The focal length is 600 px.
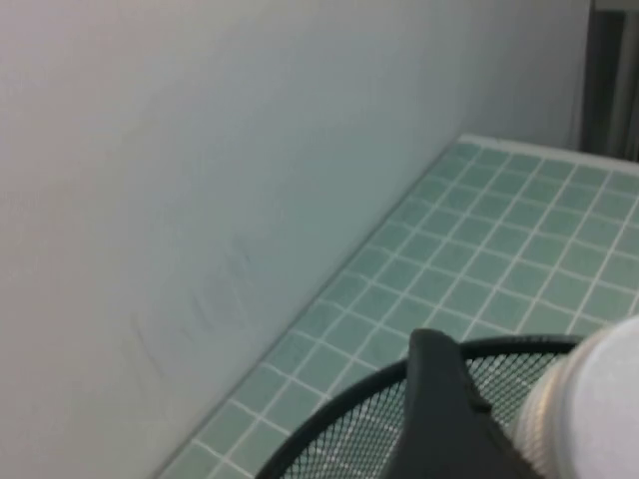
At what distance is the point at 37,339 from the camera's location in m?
0.410

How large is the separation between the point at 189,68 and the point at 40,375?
0.239m

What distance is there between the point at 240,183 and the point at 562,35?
72.9 centimetres

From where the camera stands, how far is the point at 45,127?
368 millimetres

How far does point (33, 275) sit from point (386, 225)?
430mm

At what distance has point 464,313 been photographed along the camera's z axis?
0.604 m

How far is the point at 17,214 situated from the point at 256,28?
230 millimetres

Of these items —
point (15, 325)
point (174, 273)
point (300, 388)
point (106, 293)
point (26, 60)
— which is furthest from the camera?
point (300, 388)

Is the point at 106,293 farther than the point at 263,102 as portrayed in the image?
No

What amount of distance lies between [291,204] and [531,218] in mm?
286

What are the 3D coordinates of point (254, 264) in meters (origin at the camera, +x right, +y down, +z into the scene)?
(-0.058, 0.016, 0.566)

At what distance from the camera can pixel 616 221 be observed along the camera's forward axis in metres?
0.655

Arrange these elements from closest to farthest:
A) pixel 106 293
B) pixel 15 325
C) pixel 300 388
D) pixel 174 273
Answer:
1. pixel 15 325
2. pixel 106 293
3. pixel 174 273
4. pixel 300 388

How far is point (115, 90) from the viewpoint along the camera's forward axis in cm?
39.4

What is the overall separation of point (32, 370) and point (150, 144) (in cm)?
17.5

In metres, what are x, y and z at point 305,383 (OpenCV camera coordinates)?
(-0.010, 0.131, 0.580)

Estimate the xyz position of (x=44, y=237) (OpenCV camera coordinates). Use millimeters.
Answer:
(-174, -7, 390)

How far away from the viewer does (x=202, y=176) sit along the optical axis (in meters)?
0.476

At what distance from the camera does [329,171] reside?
61.6cm

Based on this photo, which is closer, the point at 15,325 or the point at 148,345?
the point at 15,325

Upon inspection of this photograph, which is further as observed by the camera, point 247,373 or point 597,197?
point 597,197

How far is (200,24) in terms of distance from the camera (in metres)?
0.433

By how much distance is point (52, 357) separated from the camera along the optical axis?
0.423 m
